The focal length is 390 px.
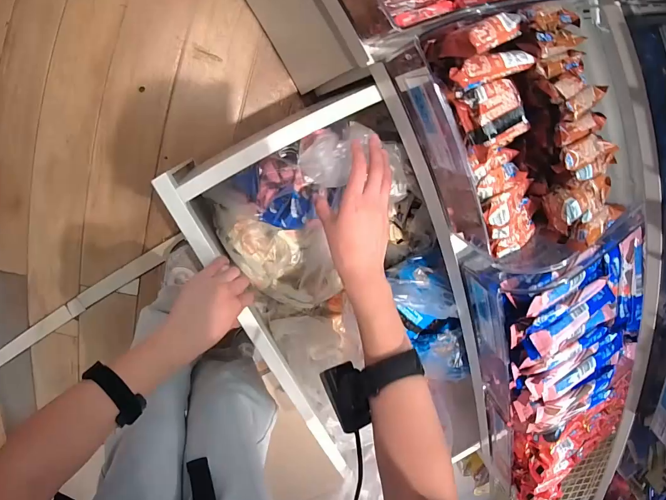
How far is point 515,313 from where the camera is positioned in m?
0.399

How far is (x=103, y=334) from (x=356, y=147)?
2.584 feet

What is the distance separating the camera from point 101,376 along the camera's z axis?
0.283m

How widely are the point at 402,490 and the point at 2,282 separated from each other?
101.9 centimetres

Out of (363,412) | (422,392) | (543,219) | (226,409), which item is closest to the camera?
(422,392)

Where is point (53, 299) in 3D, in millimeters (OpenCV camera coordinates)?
(-686, 105, 767)

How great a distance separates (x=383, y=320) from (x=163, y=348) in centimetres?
22.9

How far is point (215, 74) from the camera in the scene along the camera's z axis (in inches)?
29.21

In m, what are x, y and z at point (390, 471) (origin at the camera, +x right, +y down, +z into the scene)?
(0.058, 0.188, 0.293)

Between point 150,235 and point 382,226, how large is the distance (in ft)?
2.004

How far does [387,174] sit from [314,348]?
0.366m

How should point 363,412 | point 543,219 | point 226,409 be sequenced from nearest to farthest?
point 363,412
point 543,219
point 226,409

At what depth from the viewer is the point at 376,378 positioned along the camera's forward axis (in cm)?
33.4

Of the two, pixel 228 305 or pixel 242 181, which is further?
pixel 242 181

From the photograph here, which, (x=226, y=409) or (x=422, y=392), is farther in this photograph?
(x=226, y=409)

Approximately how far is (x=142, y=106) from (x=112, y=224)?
0.279 m

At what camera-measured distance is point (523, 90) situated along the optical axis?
321 mm

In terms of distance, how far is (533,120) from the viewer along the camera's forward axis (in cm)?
33.1

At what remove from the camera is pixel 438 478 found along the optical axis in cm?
26.6

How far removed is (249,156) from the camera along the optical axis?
0.424 meters

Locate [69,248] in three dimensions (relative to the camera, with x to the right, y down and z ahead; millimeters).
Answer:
(-611, -20, 751)

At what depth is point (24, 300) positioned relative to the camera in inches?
29.37
